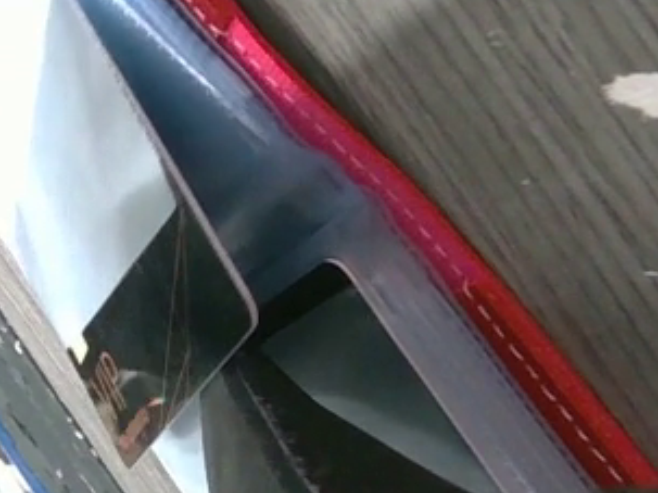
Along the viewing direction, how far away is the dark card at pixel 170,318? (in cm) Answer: 13.8 centimetres
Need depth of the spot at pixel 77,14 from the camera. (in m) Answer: 0.126 metres
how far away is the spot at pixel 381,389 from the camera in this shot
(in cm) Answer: 12.9 centimetres
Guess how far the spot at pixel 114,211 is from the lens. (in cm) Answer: 14.2 centimetres
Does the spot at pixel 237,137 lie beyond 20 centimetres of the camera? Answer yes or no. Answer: no
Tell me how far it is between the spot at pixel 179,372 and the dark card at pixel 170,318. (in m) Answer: 0.009 metres
